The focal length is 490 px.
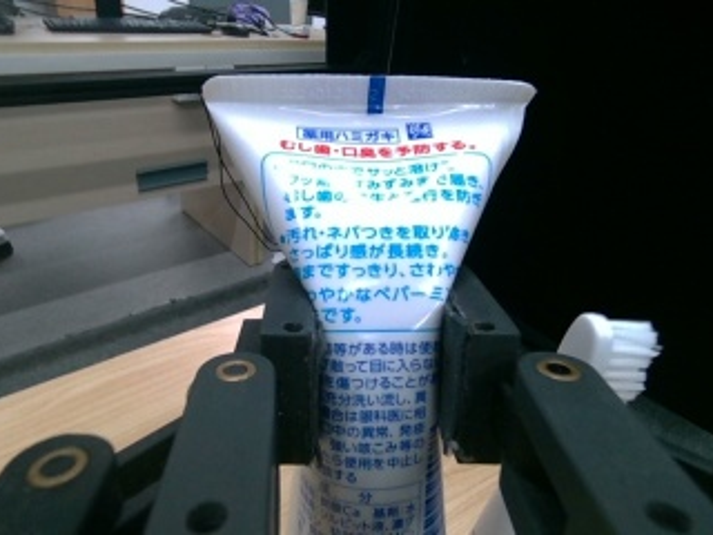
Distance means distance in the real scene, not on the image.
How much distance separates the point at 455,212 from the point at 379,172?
0.050 ft

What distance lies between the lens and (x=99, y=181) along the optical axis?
118.0cm

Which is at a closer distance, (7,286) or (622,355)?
(622,355)

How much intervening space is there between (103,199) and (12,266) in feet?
1.658

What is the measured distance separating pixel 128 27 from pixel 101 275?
0.722 metres

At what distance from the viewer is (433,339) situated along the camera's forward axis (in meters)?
0.087

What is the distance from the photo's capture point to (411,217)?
0.282 ft

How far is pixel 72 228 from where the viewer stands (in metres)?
1.678

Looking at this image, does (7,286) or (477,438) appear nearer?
(477,438)

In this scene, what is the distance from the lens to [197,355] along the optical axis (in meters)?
0.407

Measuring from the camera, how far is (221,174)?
139.7 centimetres

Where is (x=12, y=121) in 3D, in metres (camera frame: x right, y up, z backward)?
(-0.755, 0.321, -0.996)

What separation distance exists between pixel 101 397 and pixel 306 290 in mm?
336

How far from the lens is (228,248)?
1687mm

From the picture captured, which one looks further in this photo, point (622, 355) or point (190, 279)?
point (190, 279)

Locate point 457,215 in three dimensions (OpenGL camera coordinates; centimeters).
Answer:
(1.8, 0.9, -8.7)

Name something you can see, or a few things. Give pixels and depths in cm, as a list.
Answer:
- white toothpaste tube (379,224): 8.5 cm

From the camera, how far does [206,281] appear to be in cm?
149.3
